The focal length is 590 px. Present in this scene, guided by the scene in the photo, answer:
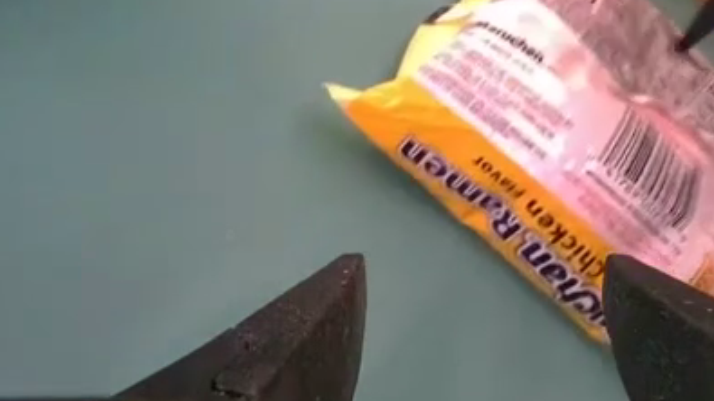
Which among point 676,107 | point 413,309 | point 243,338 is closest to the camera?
point 243,338

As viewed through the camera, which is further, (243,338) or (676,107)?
(676,107)

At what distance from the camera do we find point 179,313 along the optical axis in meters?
0.123

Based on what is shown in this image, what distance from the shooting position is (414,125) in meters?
0.143

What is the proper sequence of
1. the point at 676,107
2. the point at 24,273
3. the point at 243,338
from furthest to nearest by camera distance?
the point at 676,107, the point at 24,273, the point at 243,338

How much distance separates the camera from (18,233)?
0.392 feet

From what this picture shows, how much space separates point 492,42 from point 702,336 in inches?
4.04

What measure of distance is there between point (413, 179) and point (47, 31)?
89 mm

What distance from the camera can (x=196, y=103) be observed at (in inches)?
5.53

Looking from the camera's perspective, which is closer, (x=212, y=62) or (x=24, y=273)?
(x=24, y=273)

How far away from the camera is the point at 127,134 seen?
133 mm

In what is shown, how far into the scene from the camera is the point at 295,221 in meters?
0.138

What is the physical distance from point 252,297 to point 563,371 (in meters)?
0.080

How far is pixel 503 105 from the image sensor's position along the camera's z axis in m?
0.145

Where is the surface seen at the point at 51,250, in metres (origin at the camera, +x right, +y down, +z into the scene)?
(-0.058, 0.009, 0.120)

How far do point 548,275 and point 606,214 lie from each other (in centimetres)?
2.2

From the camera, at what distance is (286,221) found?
5.41 inches

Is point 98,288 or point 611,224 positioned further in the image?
point 611,224

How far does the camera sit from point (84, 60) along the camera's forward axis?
5.35 inches

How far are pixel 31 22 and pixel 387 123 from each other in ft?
0.265

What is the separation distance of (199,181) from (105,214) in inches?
0.77

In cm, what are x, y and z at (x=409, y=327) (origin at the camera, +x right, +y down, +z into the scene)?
(1.3, 3.0, 13.7)

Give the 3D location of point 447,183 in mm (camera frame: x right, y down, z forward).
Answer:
(23, -4, 145)
